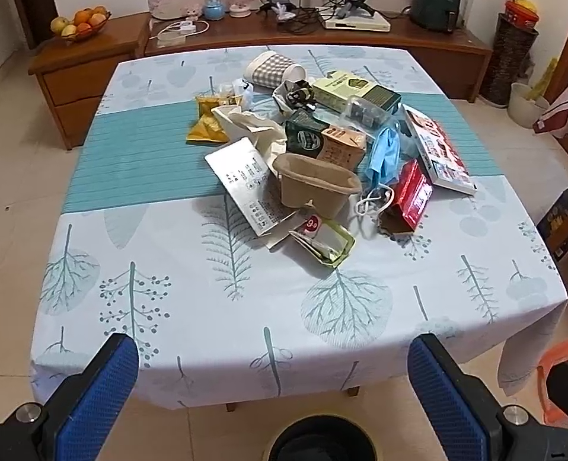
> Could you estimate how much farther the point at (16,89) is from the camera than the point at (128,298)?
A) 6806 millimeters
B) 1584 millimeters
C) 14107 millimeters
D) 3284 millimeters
B
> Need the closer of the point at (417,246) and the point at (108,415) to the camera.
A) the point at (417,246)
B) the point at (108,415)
B
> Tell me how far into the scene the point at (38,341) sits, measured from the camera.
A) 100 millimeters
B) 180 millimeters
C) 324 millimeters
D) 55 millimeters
C
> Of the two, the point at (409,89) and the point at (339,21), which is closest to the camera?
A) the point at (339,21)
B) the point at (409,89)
B
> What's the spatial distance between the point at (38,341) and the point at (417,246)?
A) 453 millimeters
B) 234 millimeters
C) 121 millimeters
A
